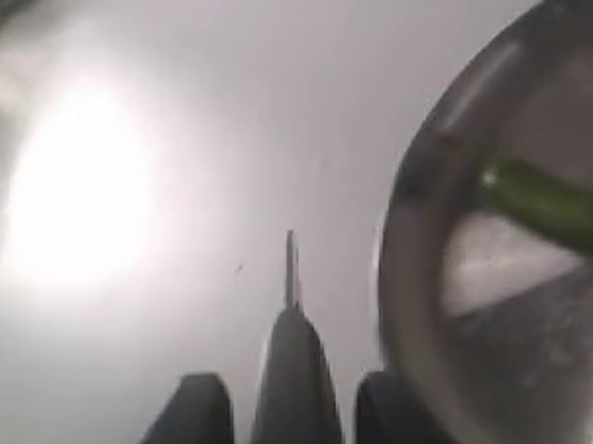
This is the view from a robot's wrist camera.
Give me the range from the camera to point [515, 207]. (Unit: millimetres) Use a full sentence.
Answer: The z-distance from the camera to point [515, 207] is 395 millimetres.
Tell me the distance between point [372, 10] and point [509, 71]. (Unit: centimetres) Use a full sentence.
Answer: From point [372, 10] to point [509, 71] it is 14 centimetres.
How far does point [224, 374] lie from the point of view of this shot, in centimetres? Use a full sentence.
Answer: Relative to the camera, point [224, 374] sits at a depth of 50 centimetres.
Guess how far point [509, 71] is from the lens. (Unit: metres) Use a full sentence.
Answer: In this image, the depth of point [509, 71] is roughly 0.46 metres.
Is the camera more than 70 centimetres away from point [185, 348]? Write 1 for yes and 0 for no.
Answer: 0
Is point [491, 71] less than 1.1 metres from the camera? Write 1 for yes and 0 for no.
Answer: 1
